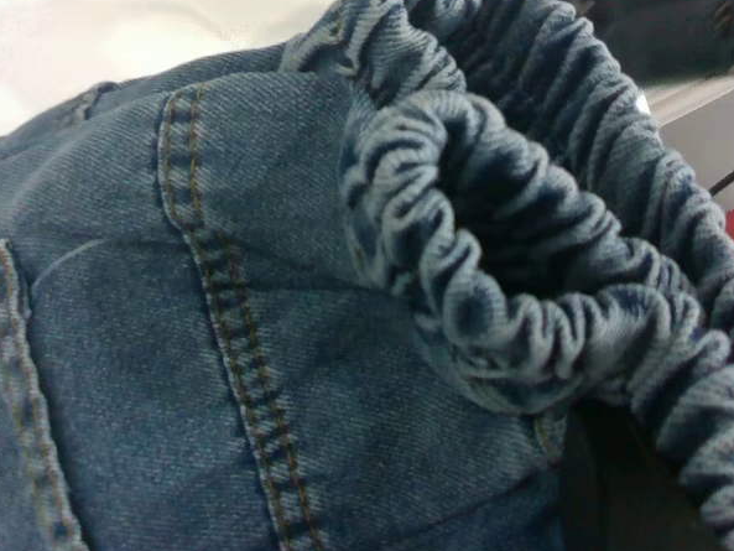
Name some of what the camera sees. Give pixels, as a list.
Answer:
- gathered elastic waistband (518, 266)

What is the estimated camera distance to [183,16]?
442mm

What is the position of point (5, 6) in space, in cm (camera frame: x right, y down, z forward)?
(-17.6, -13.1, 37.7)

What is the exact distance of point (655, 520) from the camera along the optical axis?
90mm

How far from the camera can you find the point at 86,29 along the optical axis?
0.40 meters

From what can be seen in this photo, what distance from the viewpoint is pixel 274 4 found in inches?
19.35

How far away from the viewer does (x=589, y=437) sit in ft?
0.37

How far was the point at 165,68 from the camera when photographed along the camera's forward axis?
0.42 m

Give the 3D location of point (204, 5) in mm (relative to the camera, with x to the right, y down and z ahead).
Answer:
(-96, -159, 455)

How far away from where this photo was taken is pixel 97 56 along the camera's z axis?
0.40m

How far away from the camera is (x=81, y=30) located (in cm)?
39.8
